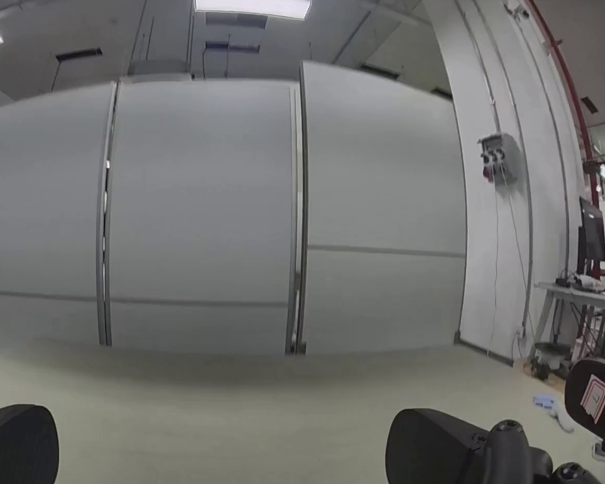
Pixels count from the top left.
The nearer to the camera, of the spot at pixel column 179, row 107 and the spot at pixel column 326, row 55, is the spot at pixel column 179, row 107.
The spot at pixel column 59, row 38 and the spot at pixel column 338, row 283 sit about 734 cm from each other.
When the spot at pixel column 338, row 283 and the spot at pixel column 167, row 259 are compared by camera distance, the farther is the spot at pixel column 338, row 283.
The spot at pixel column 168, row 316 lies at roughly 134 cm from the camera.
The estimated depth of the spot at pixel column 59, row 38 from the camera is 383 cm.
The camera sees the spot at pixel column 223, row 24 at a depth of 500 cm.
